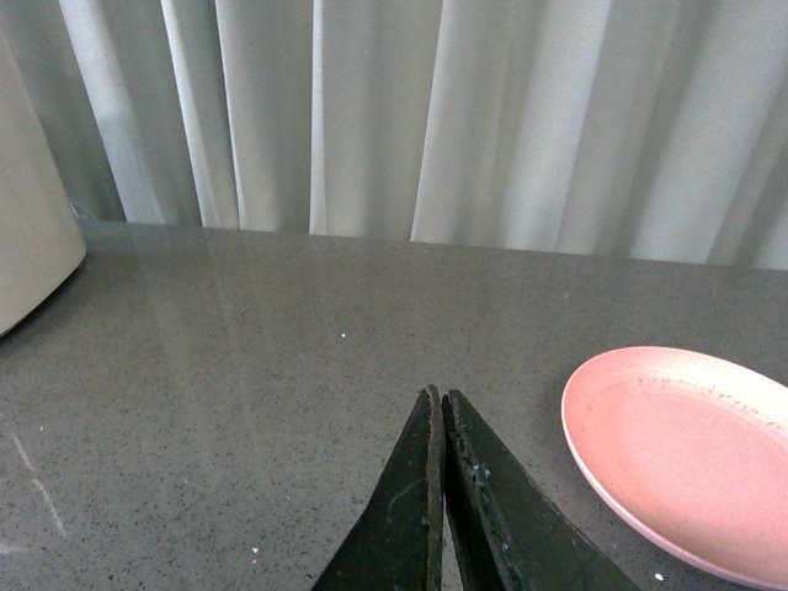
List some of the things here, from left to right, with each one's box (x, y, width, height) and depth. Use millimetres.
1. white curtain: [0, 0, 788, 268], 607 mm
2. beige cylindrical object: [0, 28, 86, 307], 563 mm
3. pink plate: [561, 347, 227, 244], 395 mm

